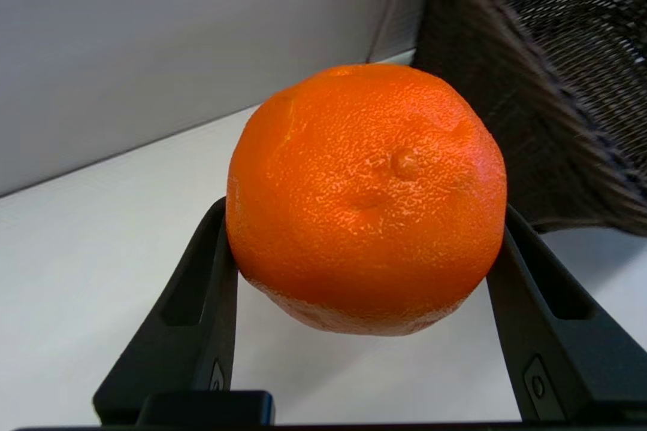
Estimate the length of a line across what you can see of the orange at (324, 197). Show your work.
Real span ≈ 6.4 cm
Opposite edges: (227, 193), (505, 205)
Span in pixels = √((505 − 227)² + (205 − 193)²) = 278 px
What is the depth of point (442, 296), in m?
0.082
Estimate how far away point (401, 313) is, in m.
0.082
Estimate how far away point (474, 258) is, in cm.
8.2
